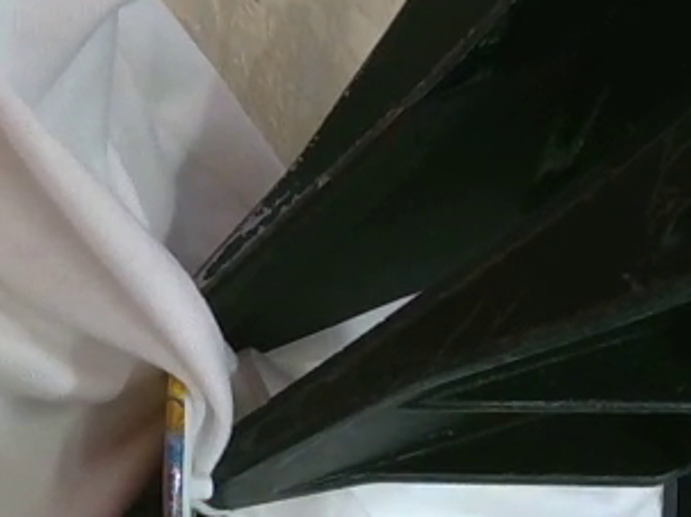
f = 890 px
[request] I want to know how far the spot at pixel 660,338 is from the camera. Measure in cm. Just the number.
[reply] 13.5
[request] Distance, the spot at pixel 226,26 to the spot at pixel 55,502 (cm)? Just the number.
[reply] 11.0
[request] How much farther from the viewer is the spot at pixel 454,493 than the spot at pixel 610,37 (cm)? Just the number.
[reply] 9.5
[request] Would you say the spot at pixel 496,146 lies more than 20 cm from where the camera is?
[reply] No.
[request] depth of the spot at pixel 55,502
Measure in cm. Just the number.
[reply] 12.7
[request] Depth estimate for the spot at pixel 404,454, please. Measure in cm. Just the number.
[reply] 14.1
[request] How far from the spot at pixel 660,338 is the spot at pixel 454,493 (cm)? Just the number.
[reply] 10.4
